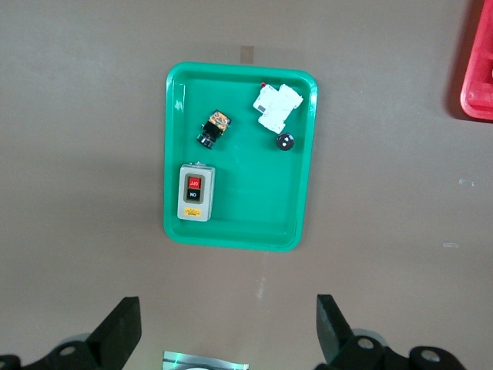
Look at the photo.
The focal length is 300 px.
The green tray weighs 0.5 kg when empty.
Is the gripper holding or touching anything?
No, the black gripper fingers are apart with nothing held between them.
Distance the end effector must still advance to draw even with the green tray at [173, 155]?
388 millimetres
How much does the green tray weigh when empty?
0.5 kg
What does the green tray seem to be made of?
The green tray seems to be made of plastic.
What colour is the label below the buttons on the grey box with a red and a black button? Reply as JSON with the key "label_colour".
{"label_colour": "yellow"}
